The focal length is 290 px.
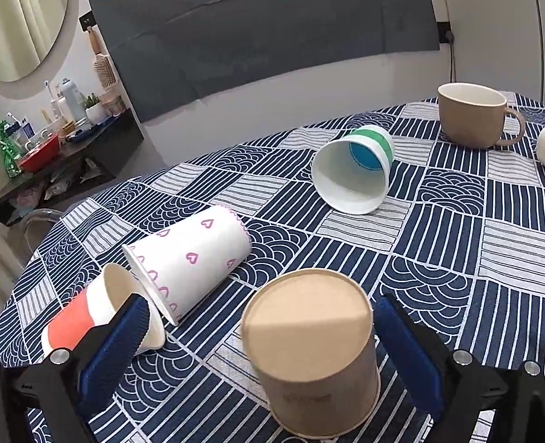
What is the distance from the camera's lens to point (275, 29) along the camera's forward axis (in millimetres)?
774

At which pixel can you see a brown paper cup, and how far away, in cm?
[315, 352], 10.5 cm

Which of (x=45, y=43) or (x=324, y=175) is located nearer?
(x=324, y=175)

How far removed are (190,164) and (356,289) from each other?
1.326ft

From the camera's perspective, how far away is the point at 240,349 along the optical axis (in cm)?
19.0

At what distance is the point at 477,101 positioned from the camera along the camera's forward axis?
0.301 meters

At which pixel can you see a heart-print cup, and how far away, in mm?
(190, 261), 200 mm

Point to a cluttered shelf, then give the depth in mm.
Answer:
[63, 155], 687 mm

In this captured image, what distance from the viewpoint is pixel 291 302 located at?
127 millimetres

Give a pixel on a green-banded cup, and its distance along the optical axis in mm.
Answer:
(354, 178), 304 mm

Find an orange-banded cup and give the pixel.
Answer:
(96, 319)

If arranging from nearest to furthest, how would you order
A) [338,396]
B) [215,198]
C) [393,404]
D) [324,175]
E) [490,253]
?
[338,396]
[393,404]
[490,253]
[324,175]
[215,198]

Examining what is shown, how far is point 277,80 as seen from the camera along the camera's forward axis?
2.894 ft

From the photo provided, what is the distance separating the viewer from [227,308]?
0.727ft

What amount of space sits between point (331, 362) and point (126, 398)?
0.557 ft

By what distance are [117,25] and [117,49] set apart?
0.090m

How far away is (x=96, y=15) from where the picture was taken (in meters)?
0.660

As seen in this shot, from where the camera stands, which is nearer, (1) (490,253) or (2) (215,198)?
(1) (490,253)

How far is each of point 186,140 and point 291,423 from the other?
1003 mm

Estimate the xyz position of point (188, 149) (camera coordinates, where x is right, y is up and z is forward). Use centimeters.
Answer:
(-31.0, 26.6, 101.1)

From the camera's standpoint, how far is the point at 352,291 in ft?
0.405

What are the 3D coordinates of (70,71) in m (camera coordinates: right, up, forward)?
(-0.732, 0.547, 0.753)

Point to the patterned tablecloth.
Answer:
(509, 249)
